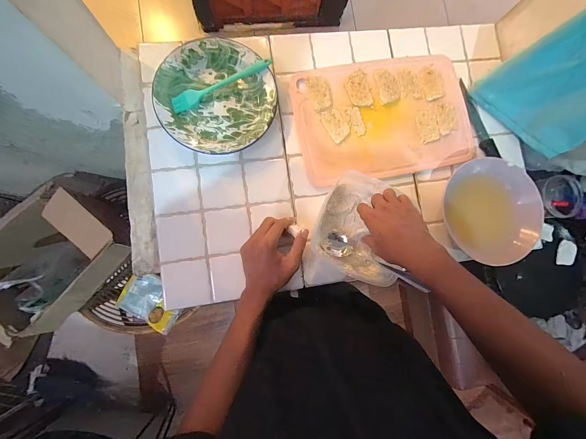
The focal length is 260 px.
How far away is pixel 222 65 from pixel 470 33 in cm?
52.7

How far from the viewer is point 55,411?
1105 millimetres

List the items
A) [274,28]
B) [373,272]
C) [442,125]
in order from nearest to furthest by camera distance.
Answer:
[373,272]
[442,125]
[274,28]

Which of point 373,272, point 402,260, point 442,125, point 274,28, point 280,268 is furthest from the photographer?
point 274,28

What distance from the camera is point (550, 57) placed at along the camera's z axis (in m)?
0.42

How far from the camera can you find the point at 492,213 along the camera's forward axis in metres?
0.47

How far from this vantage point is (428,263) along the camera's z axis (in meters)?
0.34

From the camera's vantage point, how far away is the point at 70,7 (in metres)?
0.36

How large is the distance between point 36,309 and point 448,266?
89.4cm

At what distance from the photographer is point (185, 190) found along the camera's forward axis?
1.540 feet

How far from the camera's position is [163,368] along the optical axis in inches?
50.18

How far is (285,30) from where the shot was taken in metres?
1.53

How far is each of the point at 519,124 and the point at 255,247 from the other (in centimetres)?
57.5

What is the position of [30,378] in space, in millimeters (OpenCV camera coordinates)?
(-1186, 723, 1176)

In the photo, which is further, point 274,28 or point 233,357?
point 274,28

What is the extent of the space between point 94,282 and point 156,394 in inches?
36.42

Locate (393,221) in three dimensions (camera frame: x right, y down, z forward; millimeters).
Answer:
(147, 3, 380)

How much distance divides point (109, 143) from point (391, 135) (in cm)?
66.1

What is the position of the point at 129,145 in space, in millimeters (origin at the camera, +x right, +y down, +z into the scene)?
(-301, -135, 477)

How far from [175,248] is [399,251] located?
0.36 metres

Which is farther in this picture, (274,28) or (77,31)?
(274,28)

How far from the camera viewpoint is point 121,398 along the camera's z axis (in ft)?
4.19
